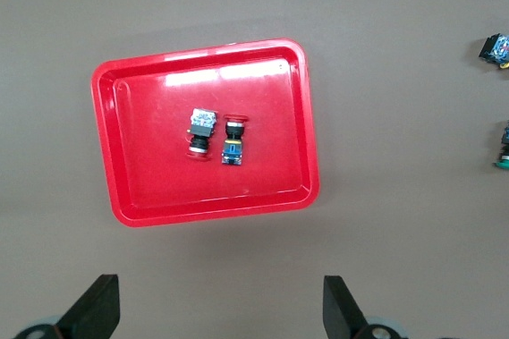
Compute the depth of the red tray in camera coordinates.
(A) 99 centimeters
(B) 58 centimeters
(B) 58 centimeters

Distance of the red buttons from the lens?
(A) 54 centimeters
(B) 26 centimeters
(A) 54 centimeters

The red tray: how wide?
(A) 33 centimeters
(B) 53 centimeters
(C) 84 centimeters
(A) 33 centimeters

